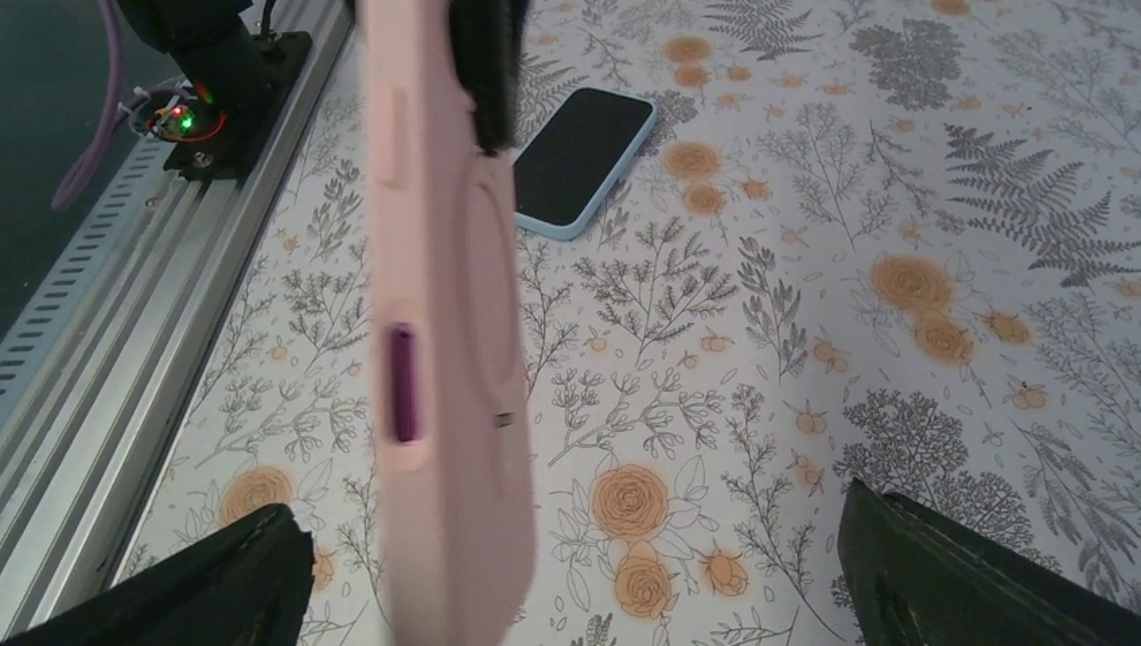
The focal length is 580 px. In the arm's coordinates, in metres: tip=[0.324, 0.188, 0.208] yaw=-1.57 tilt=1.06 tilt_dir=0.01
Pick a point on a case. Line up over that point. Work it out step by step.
Case: at (450, 310)
Where the gripper would land: below the picture
Offset right in the picture: about -0.023 m
Offset up in the picture: about 0.031 m
Picture right, in the arm's axes = (cos(yaw), sin(yaw)) = (cos(-1.57), sin(-1.57)) = (0.001, -1.000)
Picture up, in the arm's axes = (-sin(yaw), cos(yaw)) = (1.000, 0.001)
Move = offset right * picture right + offset up * picture up = -0.023 * (0.001, -1.000) + 0.031 * (1.000, 0.001) = (0.031, 0.023) m
Target = tip + move = (0.324, 0.188) + (0.031, 0.023) = (0.355, 0.211) m
Length of the move = sqrt(0.031^2 + 0.023^2) = 0.039 m
Lined up to begin with (within 0.02 m)? 0.039 >= 0.02, so no
